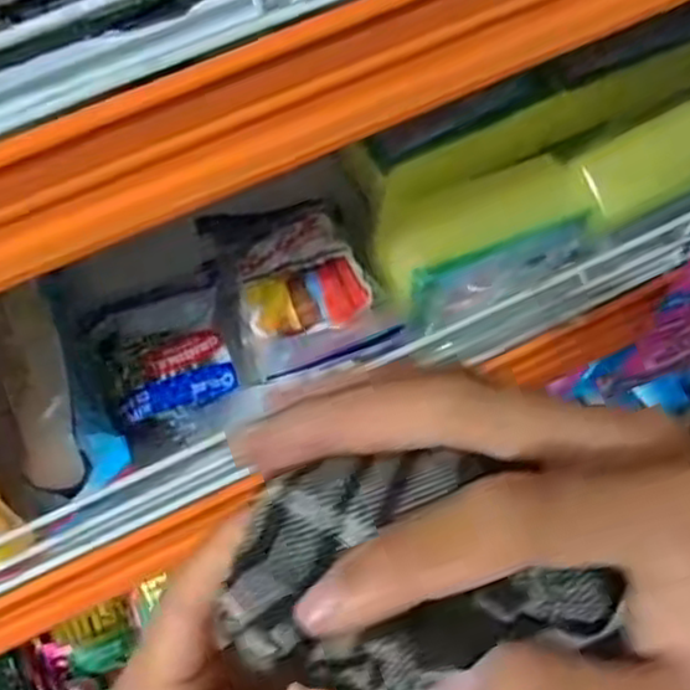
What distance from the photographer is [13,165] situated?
0.784ft

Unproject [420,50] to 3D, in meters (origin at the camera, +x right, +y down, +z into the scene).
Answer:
(0.023, -0.092, 0.277)

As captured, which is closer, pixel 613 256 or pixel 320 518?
pixel 320 518

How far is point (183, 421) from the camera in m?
0.43

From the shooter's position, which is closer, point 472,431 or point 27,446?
point 472,431

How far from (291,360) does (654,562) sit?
9.71 inches

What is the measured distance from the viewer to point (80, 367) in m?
0.43

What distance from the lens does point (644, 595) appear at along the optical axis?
18.5 centimetres

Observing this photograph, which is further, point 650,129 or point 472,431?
point 650,129

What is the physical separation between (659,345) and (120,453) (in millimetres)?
314

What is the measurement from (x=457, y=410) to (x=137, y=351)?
0.27 metres

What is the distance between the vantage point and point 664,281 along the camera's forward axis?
1.509 ft

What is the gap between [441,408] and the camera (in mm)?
204

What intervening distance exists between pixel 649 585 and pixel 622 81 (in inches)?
12.74

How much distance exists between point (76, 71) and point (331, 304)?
20.8cm

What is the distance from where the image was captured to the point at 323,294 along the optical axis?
41.6 cm

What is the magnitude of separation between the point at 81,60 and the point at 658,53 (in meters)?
0.32

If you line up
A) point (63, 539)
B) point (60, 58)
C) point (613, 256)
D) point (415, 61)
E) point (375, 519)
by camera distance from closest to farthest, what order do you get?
point (375, 519) < point (60, 58) < point (415, 61) < point (63, 539) < point (613, 256)

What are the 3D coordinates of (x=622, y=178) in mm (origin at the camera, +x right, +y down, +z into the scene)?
(139, -83, 446)

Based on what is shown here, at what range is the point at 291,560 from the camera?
0.18 metres

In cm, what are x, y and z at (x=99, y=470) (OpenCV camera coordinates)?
(-11.5, 5.9, 39.4)

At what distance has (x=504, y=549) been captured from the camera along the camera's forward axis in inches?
6.91

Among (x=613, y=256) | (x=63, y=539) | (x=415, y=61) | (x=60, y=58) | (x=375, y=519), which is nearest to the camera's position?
(x=375, y=519)
